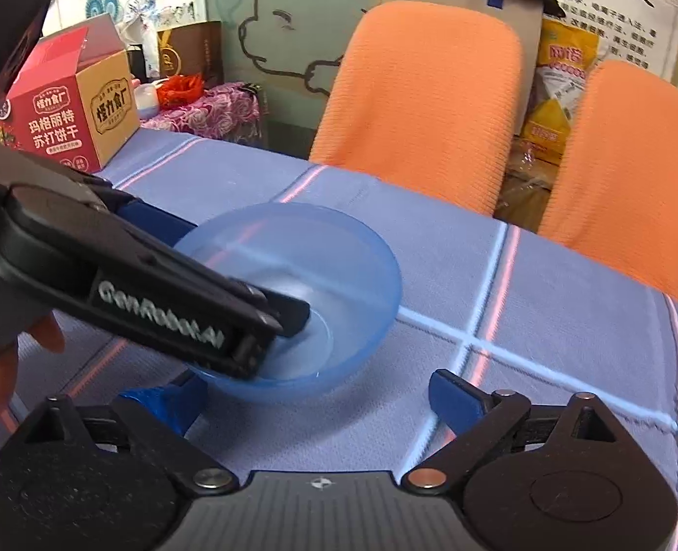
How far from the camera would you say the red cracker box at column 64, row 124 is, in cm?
~24.8 centimeters

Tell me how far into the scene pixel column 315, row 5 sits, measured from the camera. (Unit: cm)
~106.7 centimeters

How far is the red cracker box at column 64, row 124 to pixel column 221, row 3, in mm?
~1416 millimeters

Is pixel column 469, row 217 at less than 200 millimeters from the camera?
no

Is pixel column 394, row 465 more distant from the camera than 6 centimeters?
yes

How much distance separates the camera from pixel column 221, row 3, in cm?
~118.8 centimeters

